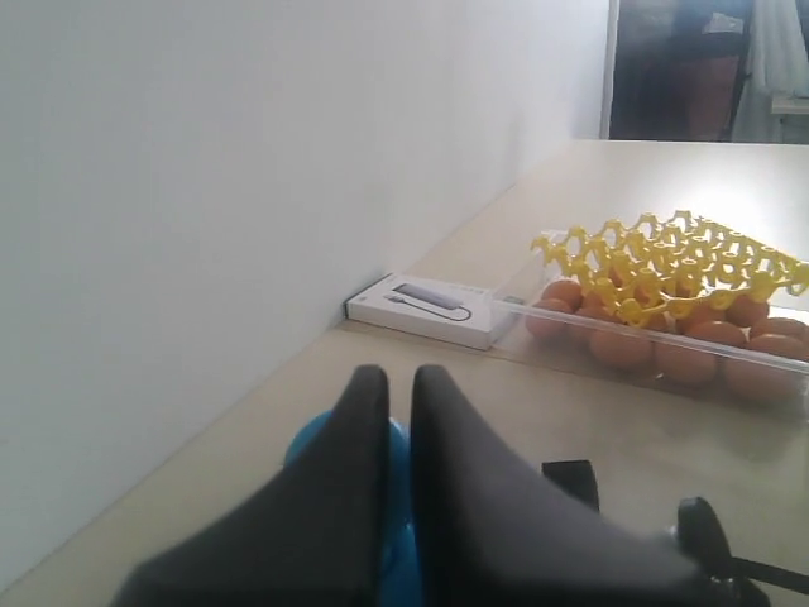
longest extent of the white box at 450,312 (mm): 162
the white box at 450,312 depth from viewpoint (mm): 627
